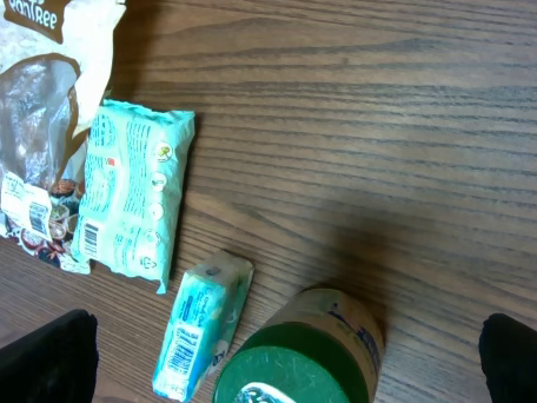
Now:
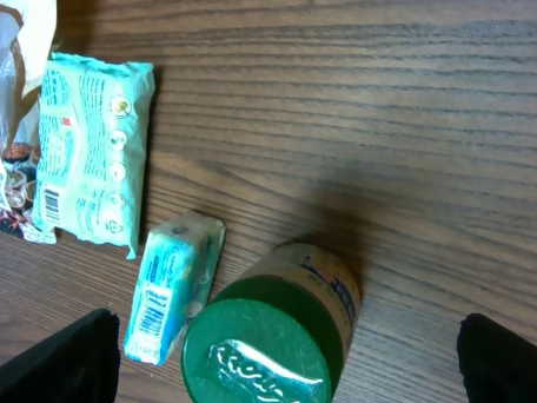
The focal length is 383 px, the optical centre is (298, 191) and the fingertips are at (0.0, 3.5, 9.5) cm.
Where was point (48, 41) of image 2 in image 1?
[102, 89]
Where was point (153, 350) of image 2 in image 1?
[181, 387]
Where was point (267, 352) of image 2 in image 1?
[298, 400]
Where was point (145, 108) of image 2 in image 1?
[184, 152]
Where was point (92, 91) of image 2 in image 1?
[138, 136]
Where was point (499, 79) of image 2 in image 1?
[524, 141]
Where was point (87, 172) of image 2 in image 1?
[127, 210]
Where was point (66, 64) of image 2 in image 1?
[116, 110]
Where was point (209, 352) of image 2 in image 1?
[239, 396]
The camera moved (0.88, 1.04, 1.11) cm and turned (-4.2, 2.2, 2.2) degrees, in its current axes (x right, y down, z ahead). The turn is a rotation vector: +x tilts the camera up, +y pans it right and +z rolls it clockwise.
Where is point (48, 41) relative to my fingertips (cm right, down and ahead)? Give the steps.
Match in image 1: (102, 89)
Lens distortion: small
Corrected for the turn = (102, 89) rotated by (4.2, -2.2, -2.2) degrees = (74, 64)
Parallax in x = 74 - 48 = 26 px
Pixels from centre = 74 - 298 = -224 px
Depth = (focal length · move right - pixels from centre · move ahead) / parallax = (383 · 0.88 - (-224) · 1.11) / 26 = (337.04 - (-248.64)) / 26 = 585.68 / 26 = 22.5 cm
Right of the camera = (x - centre x) · depth / focal length = (48 - 298) · 22.5 / 383 = -14.7 cm
Down from the camera = (y - centre y) · depth / focal length = (41 - 191) · 22.5 / 383 = -8.8 cm
Offset = (right, down, depth) - fingertips = (-14.7, -8.8, 22.5) - (0.0, 3.5, 9.5) = (-14.7, -12.3, 13.0) cm
If I closed now, would that point be between the fingertips? no
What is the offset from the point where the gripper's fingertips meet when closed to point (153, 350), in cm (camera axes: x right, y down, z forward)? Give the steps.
Match in image 1: (181, 387)
Lens distortion: small
Corrected for the turn = (181, 387) rotated by (4.2, -2.2, -2.2) degrees = (176, 359)
Parallax in x = 176 - 153 = 23 px
Pixels from centre = 176 - 298 = -122 px
Depth = (focal length · move right - pixels from centre · move ahead) / parallax = (383 · 0.88 - (-122) · 1.11) / 23 = (337.04 - (-135.42)) / 23 = 472.46 / 23 = 20.5 cm
Right of the camera = (x - centre x) · depth / focal length = (153 - 298) · 20.5 / 383 = -7.8 cm
Down from the camera = (y - centre y) · depth / focal length = (350 - 191) · 20.5 / 383 = 8.5 cm
Offset = (right, down, depth) - fingertips = (-7.8, 8.5, 20.5) - (0.0, 3.5, 9.5) = (-7.8, 5.0, 11.0) cm
If I closed now, would that point be between the fingertips? no
